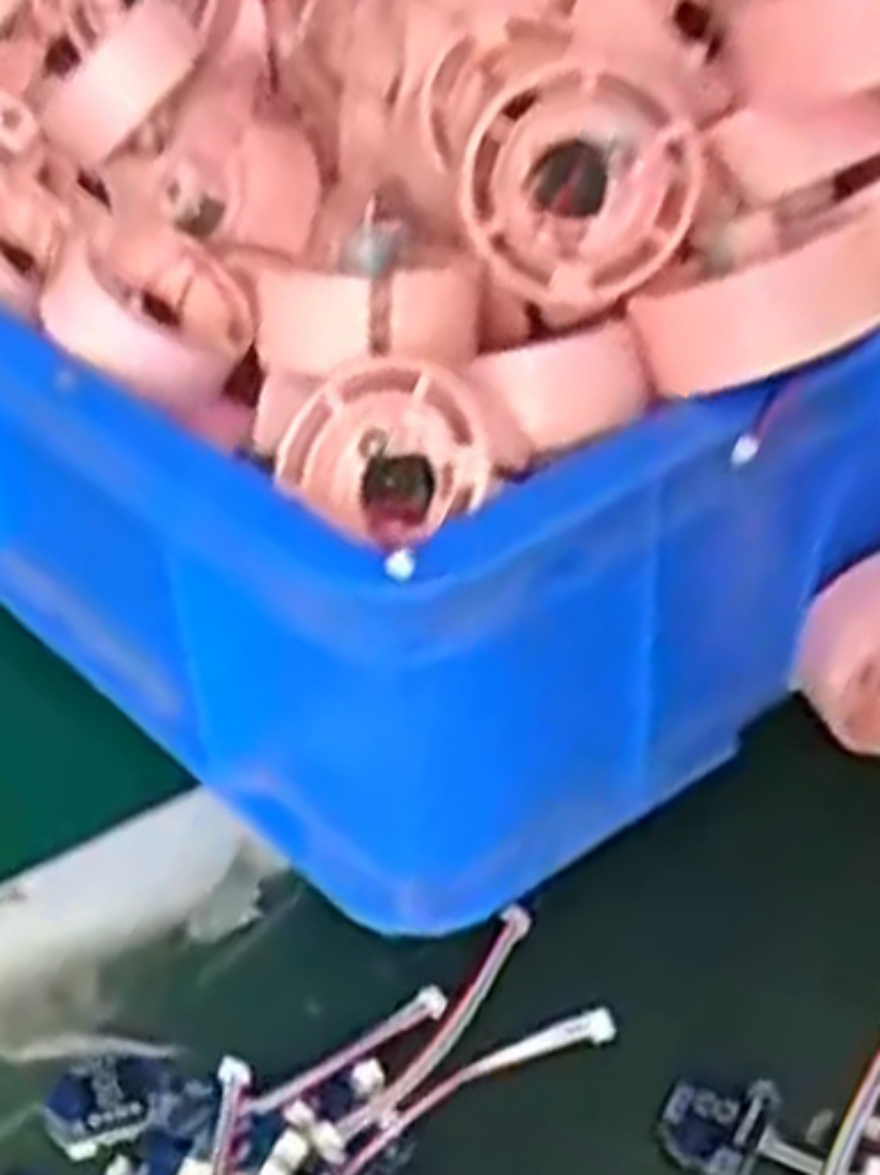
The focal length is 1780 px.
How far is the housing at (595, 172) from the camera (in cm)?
40.4
